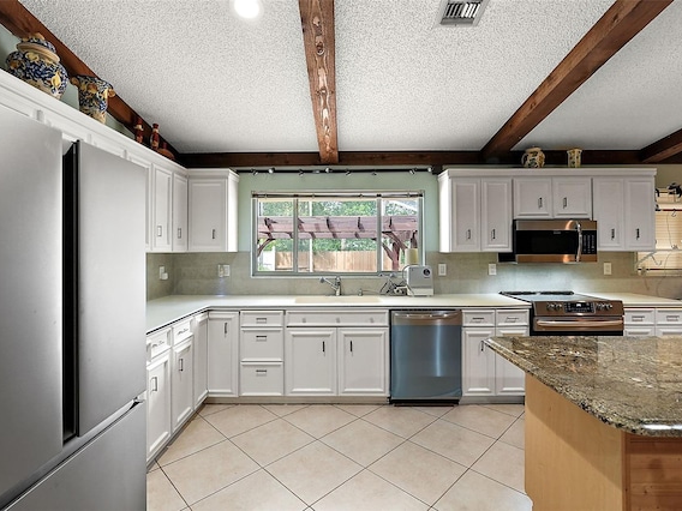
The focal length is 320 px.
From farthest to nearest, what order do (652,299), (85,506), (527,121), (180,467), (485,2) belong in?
(652,299), (527,121), (180,467), (485,2), (85,506)

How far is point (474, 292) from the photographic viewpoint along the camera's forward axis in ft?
11.6

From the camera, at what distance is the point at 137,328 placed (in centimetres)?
133

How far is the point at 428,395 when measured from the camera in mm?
2855

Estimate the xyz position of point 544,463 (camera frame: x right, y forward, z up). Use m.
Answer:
(0.83, 1.34, -0.85)

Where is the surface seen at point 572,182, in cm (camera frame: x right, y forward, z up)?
(229, 325, 72)

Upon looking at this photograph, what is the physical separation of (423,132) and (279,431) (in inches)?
111

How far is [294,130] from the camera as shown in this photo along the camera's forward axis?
292cm

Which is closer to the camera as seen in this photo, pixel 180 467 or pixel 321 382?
pixel 180 467

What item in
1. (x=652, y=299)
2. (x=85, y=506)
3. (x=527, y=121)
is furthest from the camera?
(x=652, y=299)

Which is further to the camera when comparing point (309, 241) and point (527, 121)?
point (309, 241)

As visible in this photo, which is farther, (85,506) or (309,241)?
(309,241)

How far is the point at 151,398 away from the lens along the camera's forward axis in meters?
1.97

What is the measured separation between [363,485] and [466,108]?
2730 millimetres

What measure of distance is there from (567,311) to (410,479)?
6.57 feet

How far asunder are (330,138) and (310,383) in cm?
219

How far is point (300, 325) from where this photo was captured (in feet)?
9.41

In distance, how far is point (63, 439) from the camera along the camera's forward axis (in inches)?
38.0

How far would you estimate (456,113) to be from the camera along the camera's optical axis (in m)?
2.66

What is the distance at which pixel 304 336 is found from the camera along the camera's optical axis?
2867 mm

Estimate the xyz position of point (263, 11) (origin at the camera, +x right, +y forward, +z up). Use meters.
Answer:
(-0.38, 1.59, 1.20)

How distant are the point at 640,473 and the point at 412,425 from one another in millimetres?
1810

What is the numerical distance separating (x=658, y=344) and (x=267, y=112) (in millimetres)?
2799
